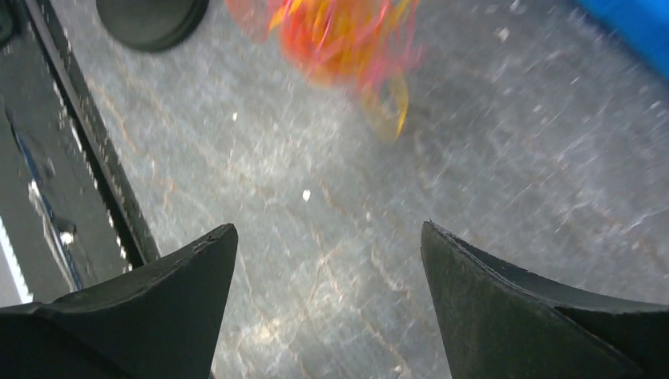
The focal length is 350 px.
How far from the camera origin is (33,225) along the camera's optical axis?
34.4cm

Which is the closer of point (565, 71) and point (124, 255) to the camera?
point (565, 71)

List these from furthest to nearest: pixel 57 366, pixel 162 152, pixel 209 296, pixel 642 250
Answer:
pixel 162 152, pixel 642 250, pixel 209 296, pixel 57 366

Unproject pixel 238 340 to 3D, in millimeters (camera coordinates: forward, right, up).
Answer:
(302, -85, -133)

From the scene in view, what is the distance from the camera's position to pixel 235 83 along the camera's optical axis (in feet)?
1.036

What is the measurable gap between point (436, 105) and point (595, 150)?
12.1 cm

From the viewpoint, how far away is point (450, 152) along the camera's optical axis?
10.90 inches

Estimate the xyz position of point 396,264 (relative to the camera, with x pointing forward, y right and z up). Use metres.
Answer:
(0.280, 0.051, -0.061)

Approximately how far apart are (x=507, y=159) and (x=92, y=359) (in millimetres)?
279

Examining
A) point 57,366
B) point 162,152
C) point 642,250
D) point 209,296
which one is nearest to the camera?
point 57,366

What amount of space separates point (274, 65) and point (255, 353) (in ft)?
0.836

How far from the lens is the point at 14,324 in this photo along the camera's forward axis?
1.80 inches

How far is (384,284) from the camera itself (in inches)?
11.08

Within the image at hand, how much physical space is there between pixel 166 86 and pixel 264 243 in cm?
17.9

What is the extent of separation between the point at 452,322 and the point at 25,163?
0.434m

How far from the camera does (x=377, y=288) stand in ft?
0.926

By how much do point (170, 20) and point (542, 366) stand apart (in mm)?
364

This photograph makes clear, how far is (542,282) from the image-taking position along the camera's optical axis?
8.5cm

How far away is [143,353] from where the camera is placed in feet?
0.248

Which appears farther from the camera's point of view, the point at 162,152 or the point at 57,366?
the point at 162,152

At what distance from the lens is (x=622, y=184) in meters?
0.253

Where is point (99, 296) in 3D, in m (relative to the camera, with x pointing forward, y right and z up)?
(0.074, -0.051, -0.023)

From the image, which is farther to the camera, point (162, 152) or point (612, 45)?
point (162, 152)
